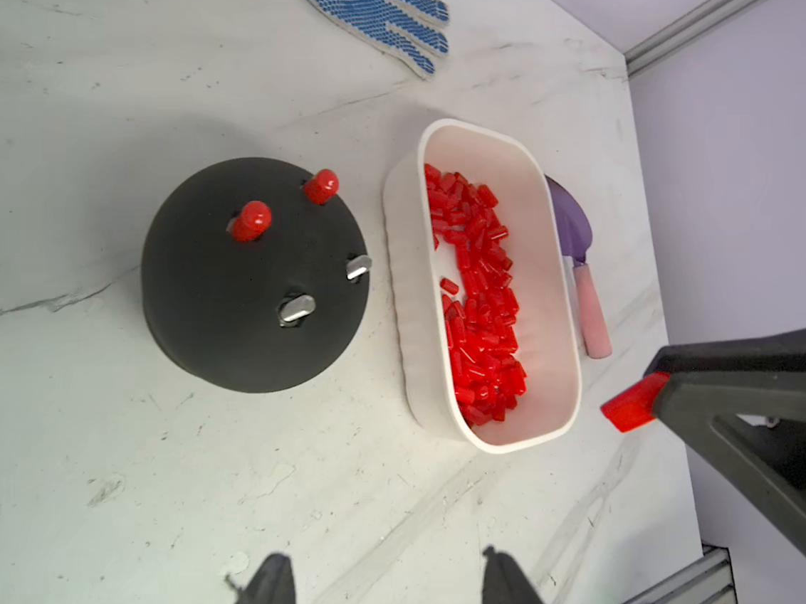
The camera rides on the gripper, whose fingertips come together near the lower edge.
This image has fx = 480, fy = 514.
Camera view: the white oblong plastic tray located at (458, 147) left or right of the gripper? right
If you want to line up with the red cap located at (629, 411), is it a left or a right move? right
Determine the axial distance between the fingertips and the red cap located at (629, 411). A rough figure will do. 0.07 metres
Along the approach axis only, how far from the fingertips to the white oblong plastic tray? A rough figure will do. 0.37 metres
